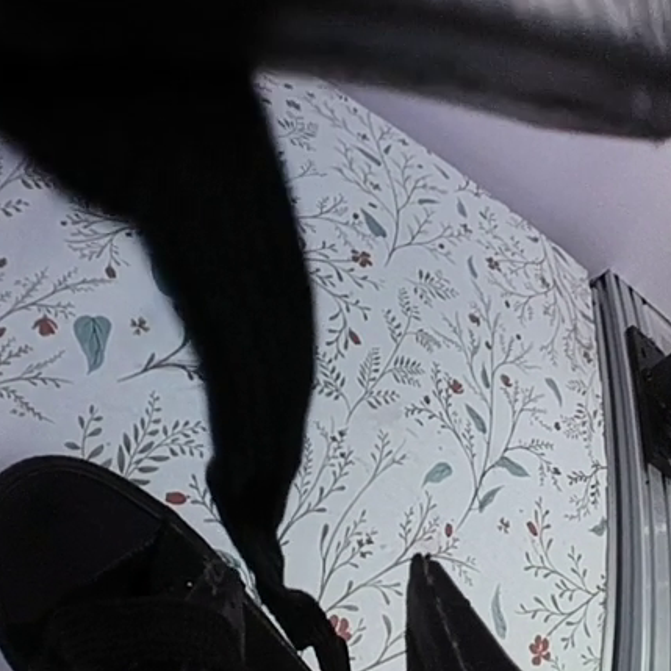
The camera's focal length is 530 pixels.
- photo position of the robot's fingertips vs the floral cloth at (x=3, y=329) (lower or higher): Lower.
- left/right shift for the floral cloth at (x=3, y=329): Left: 15.4 centimeters.
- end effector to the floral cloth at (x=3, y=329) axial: 13.7 centimeters.
